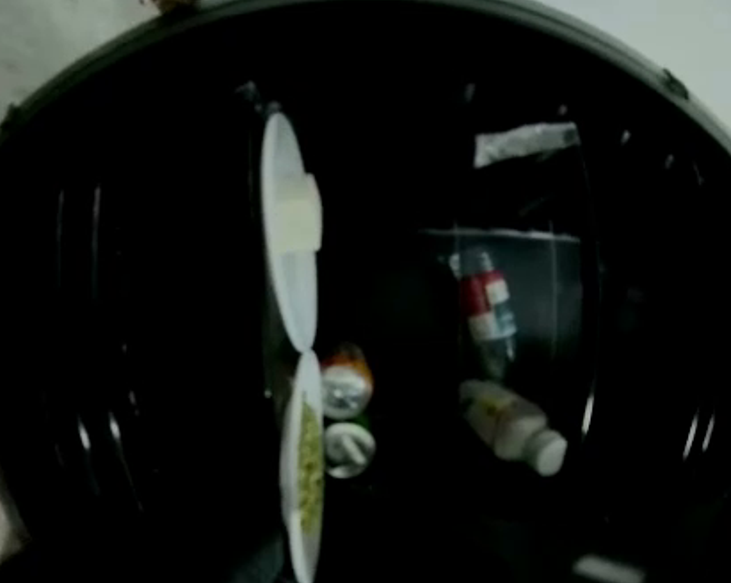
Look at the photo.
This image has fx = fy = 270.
Prompt: What's the z-distance of point (459, 267) from the camera? I need it in inches. Number only.
Response: 14.4

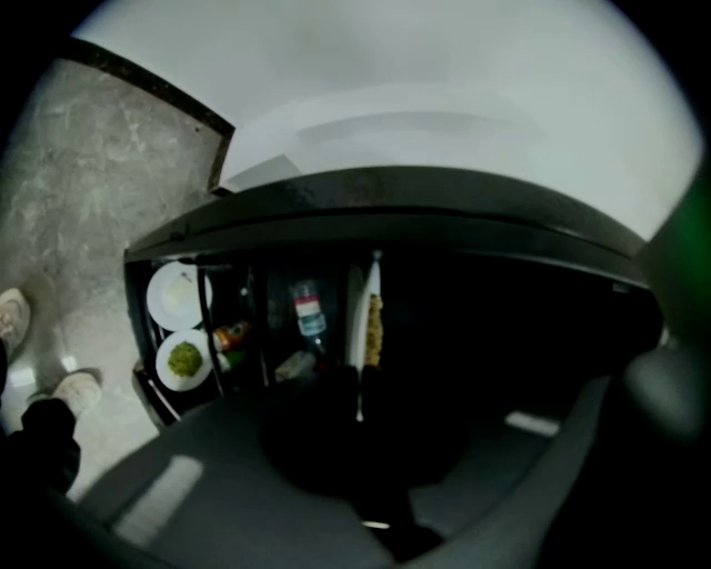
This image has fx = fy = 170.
Prompt: What's the z-distance of point (400, 147) from the camera? I need it in inches. Number only.
Response: 14.9

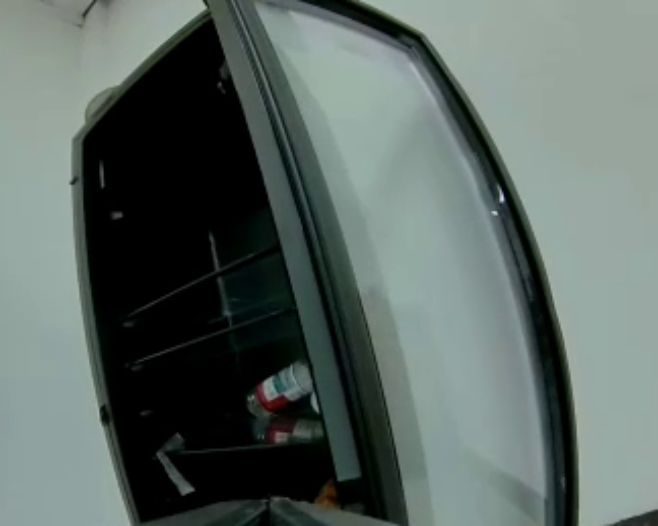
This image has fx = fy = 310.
Prompt: What's the z-distance of point (397, 334) from the camera? I need it in inches. Number only.
Response: 18.4

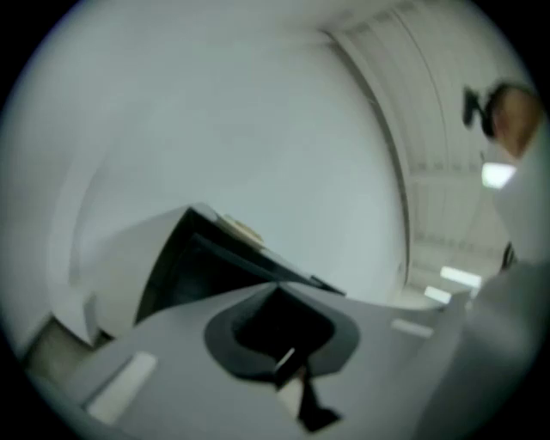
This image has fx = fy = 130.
Prompt: What's the z-distance of point (300, 256) from the camera? I need it in inches. Number only.
Response: 26.7

